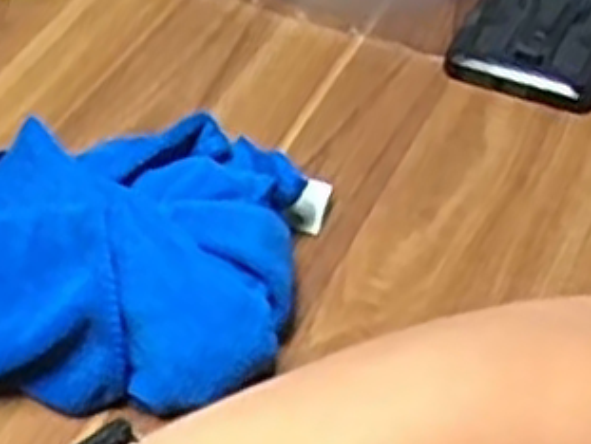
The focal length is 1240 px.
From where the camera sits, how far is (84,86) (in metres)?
0.673

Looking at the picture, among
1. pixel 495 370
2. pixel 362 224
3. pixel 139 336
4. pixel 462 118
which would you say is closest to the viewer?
pixel 495 370

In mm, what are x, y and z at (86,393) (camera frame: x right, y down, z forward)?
(-85, 70, 502)

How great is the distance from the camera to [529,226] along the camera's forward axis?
587mm

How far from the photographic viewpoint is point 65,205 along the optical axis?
0.503 m

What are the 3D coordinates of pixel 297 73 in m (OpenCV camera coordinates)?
(0.001, -0.080, 0.668)

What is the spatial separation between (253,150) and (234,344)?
0.373ft

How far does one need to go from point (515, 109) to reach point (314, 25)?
0.126 meters

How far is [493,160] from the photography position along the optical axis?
627 mm

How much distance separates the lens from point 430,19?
0.680 m

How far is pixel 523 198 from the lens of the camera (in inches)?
23.72

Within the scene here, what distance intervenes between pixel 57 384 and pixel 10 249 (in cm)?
5.9

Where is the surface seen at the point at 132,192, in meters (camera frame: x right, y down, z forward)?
(-0.067, -0.012, 0.507)

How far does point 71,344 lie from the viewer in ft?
1.604

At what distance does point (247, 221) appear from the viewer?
521 millimetres

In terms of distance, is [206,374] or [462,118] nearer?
[206,374]

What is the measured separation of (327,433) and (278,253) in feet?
0.836

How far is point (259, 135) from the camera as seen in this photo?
0.641 m

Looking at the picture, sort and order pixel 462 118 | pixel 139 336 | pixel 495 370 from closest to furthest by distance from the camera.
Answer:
pixel 495 370, pixel 139 336, pixel 462 118

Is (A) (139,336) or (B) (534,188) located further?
(B) (534,188)

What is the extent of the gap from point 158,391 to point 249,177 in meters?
0.105

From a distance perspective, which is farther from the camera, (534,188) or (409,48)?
(409,48)

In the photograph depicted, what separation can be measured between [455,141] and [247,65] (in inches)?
4.71
